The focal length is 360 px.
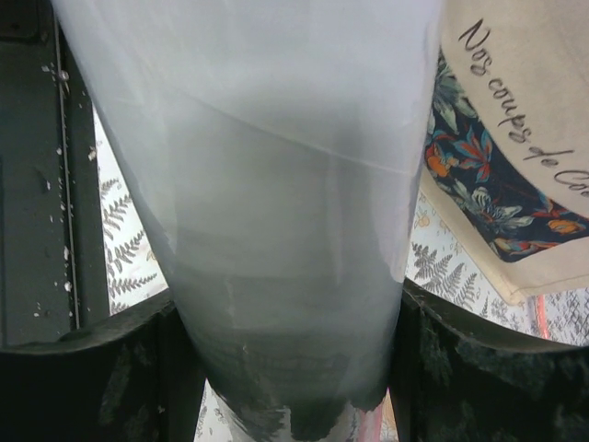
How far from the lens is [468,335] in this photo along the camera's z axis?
0.073 metres

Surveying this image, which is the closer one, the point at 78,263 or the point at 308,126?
the point at 308,126

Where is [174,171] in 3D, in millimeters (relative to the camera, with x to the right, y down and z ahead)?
(-21, -9, 61)

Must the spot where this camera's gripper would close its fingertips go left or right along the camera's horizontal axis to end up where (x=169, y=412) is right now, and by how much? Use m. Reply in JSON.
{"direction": "left", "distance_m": 0.031}

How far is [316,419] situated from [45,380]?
0.218 ft

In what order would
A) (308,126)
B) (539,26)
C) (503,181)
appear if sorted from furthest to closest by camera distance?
(503,181), (539,26), (308,126)

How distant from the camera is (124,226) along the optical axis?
0.298 metres

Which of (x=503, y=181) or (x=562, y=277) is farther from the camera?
(x=562, y=277)

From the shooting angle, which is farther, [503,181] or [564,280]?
[564,280]

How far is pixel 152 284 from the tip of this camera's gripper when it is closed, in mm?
187

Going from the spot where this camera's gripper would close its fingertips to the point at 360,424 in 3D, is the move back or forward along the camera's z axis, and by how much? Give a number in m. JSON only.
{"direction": "back", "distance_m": 0.044}

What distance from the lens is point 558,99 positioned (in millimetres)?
218

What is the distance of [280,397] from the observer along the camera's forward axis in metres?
0.088

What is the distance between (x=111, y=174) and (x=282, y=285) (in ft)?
0.946

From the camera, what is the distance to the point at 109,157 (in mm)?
310

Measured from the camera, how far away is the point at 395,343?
0.113 m

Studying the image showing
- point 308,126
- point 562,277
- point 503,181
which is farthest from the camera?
point 562,277

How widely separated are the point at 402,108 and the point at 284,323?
0.048m

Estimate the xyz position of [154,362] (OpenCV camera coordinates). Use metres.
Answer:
(-0.033, 0.032, 0.083)

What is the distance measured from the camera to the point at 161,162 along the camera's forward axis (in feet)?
0.200

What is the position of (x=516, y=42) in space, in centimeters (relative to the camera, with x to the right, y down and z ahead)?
(13.9, -11.6, 22.7)

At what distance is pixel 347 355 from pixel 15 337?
0.900ft

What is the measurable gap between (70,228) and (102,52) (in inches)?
10.96

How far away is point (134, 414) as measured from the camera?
0.074 m

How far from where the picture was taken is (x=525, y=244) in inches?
13.57

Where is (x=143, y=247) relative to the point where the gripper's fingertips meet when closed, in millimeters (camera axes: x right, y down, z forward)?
(-127, -1, 150)

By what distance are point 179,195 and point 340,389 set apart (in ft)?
0.204
